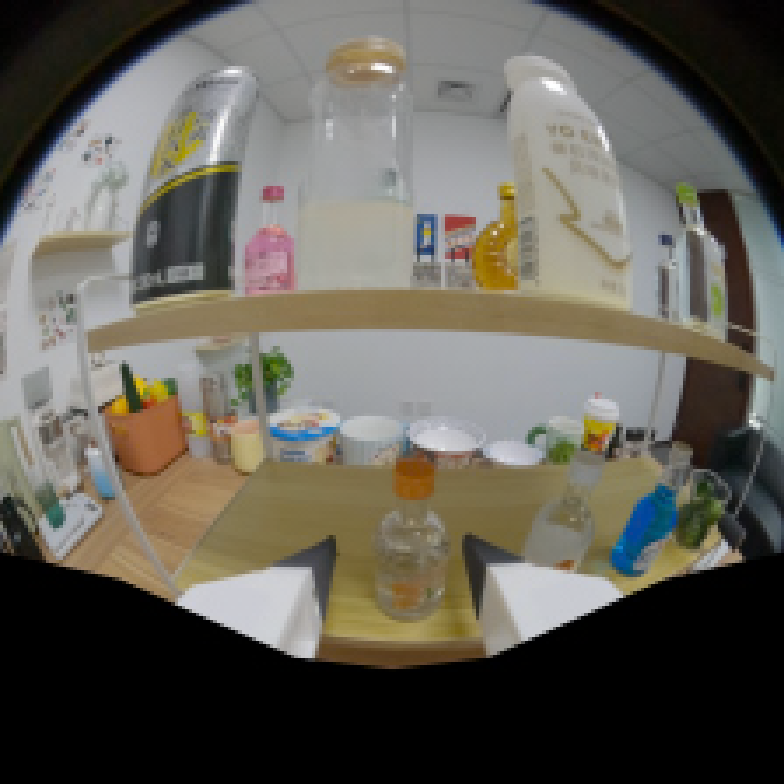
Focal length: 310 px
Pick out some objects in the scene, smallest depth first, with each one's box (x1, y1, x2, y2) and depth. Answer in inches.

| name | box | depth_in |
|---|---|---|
| clear glass bottle | [522, 452, 606, 570] | 4.9 |
| clear glass bottle | [374, 458, 452, 620] | 5.0 |
| yellow bottle | [472, 182, 518, 290] | 7.4 |
| pink bottle | [245, 186, 294, 294] | 7.5 |
| orange basket | [105, 396, 186, 476] | 18.4 |
| white mug | [340, 416, 402, 466] | 20.3 |
| white bowl | [406, 416, 486, 469] | 22.1 |
| white bowl | [483, 441, 546, 469] | 22.7 |
| green potted plant | [231, 346, 294, 413] | 50.6 |

